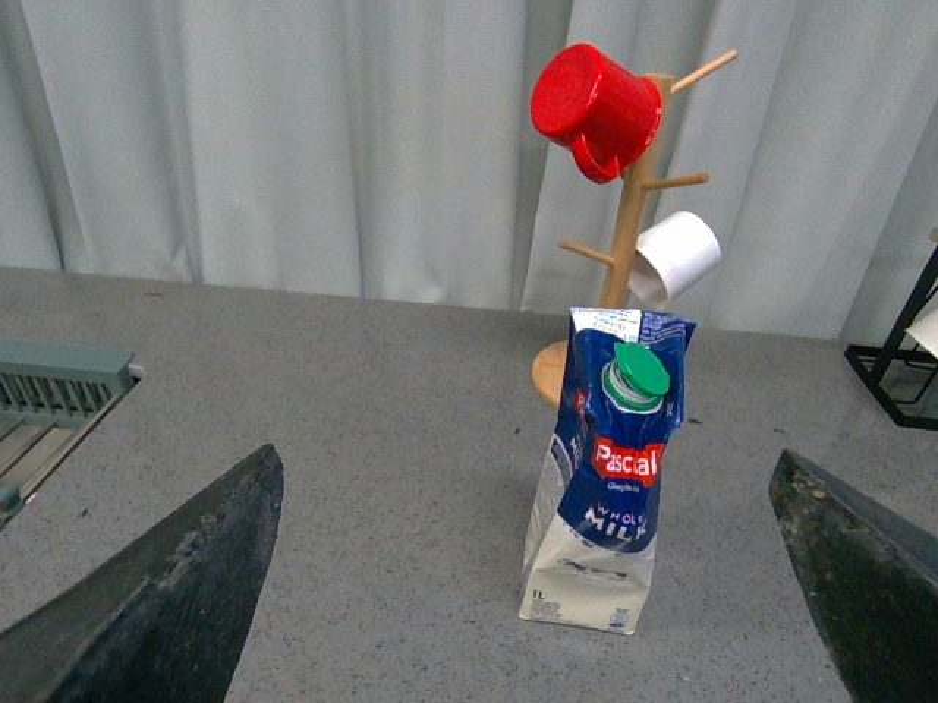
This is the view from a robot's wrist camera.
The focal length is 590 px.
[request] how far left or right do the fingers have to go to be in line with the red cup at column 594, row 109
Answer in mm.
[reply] Roughly 77mm to the right.
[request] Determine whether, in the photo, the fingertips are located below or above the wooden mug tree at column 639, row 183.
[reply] The fingertips appear below the wooden mug tree at column 639, row 183 in the photo.
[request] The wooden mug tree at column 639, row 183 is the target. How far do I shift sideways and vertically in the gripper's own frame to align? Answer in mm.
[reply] Move the gripper 130mm to the right and 42mm down.
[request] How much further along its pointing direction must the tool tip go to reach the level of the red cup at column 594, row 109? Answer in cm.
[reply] It's 34.8cm.
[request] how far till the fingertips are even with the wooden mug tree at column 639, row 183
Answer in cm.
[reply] Estimated 40.1cm.
